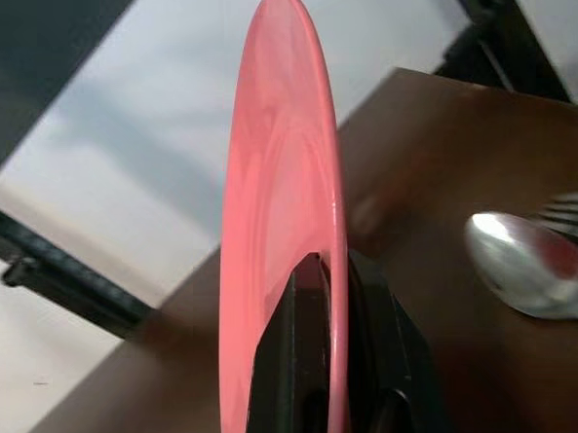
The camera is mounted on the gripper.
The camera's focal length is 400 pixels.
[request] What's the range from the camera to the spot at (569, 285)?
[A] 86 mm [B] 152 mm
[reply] [B]
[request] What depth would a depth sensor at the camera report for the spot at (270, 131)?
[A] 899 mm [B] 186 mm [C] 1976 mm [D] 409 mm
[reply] [B]
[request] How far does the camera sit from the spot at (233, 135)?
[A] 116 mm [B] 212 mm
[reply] [B]
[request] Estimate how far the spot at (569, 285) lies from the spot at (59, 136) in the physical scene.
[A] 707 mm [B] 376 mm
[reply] [A]
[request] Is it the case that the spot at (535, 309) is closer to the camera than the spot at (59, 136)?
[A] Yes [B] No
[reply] [A]
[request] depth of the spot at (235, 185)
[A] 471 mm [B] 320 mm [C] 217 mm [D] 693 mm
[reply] [C]
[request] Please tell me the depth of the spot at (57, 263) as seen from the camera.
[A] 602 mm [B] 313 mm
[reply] [A]
